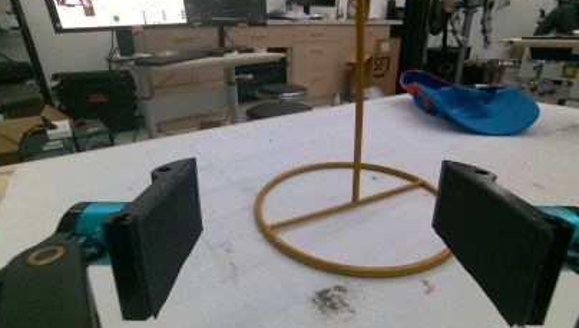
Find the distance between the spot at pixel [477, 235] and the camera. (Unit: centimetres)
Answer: ~8.0 cm.
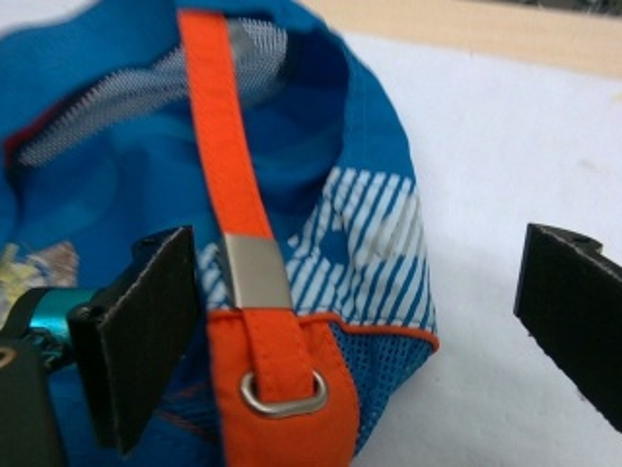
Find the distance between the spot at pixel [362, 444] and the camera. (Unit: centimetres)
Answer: ~10.4 cm.
